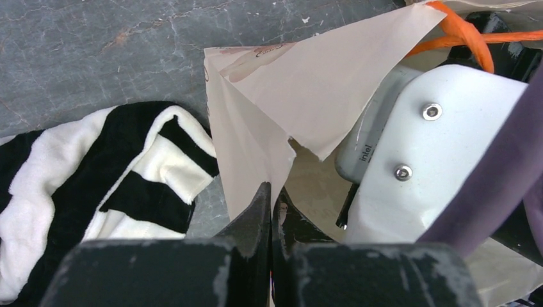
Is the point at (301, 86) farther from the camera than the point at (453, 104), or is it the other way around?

point at (301, 86)

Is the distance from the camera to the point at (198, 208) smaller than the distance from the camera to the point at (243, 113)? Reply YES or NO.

NO

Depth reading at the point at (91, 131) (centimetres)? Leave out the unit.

31.2

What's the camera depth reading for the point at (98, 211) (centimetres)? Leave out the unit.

32.4

